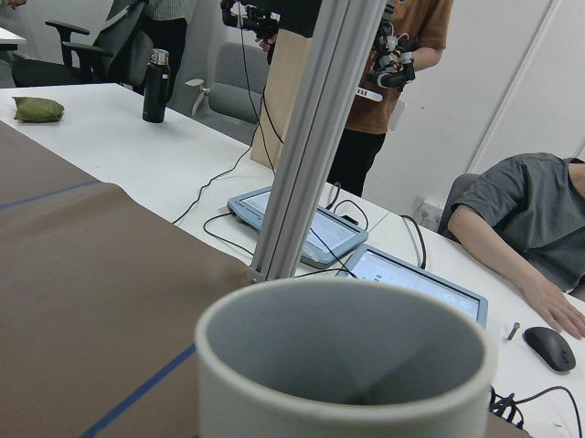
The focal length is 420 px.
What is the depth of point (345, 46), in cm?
46.2
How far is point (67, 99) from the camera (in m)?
1.394
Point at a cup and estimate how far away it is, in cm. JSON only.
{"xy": [324, 358], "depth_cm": 17.3}
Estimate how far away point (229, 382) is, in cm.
10.6
